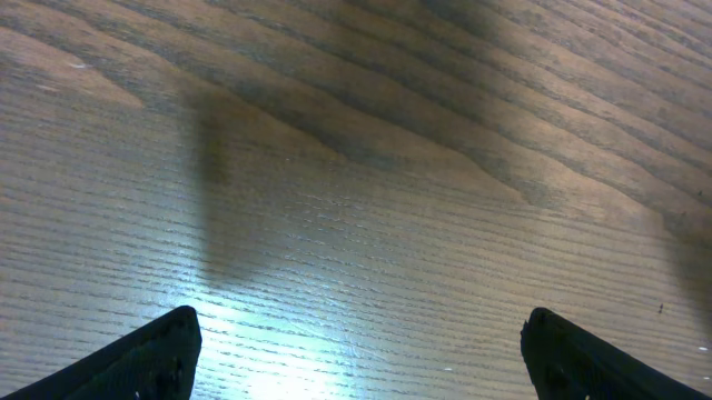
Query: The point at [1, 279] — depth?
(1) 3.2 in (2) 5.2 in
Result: 2
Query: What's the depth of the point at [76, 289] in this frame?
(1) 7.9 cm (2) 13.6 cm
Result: 2
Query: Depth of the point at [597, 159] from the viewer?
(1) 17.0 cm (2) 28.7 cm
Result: 1
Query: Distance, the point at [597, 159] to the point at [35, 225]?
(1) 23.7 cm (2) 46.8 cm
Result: 1
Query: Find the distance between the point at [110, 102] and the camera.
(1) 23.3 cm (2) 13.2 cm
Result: 2
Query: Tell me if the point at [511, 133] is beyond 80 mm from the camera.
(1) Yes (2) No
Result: 1
